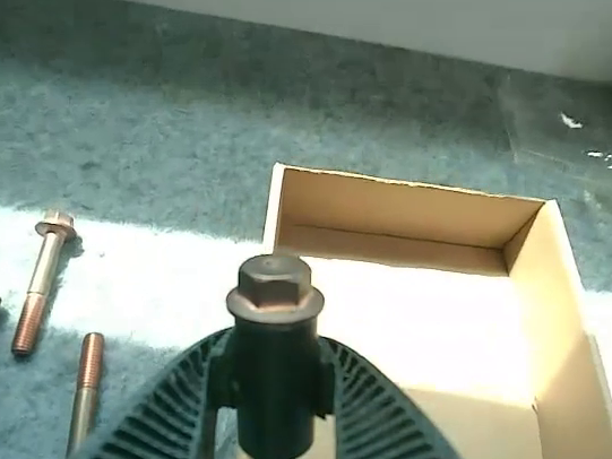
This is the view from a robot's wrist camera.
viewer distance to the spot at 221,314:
25.9 centimetres
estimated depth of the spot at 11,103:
32.4 centimetres
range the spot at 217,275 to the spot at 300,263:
16.9 centimetres
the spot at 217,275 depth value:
27.2 centimetres
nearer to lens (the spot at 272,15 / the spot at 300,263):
The spot at 300,263
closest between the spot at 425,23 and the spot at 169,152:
The spot at 169,152
